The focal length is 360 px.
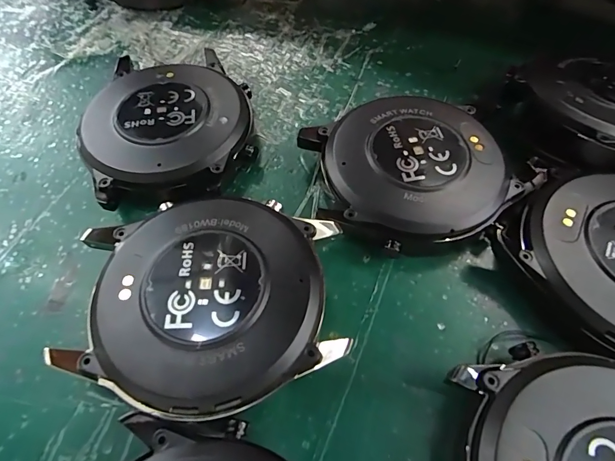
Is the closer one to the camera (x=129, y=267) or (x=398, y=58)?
(x=129, y=267)

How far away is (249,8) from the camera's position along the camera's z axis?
140 millimetres

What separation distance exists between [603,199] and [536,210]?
1.4 centimetres

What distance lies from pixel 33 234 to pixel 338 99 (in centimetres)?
9.1

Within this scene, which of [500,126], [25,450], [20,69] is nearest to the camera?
[25,450]

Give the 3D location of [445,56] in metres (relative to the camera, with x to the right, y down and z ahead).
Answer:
(0.047, -0.060, 0.125)

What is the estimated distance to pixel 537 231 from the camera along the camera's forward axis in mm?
77

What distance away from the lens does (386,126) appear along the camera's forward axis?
3.61 inches

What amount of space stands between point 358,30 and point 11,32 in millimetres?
124

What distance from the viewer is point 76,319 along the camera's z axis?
7.7 centimetres

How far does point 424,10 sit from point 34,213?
0.479ft

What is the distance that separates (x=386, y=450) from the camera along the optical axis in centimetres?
6.5

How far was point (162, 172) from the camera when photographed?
86 mm

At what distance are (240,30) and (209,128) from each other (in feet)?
0.204

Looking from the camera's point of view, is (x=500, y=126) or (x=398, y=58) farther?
(x=398, y=58)

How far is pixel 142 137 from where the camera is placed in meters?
0.091

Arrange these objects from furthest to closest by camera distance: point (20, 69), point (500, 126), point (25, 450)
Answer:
point (20, 69), point (500, 126), point (25, 450)

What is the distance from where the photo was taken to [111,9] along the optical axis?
0.458 ft

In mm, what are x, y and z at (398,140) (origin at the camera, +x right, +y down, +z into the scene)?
(22, -22, 88)

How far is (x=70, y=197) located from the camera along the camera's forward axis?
0.094 m

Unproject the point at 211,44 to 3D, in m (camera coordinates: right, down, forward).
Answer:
(-0.034, -0.066, 0.129)

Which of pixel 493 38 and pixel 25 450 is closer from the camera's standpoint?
pixel 25 450
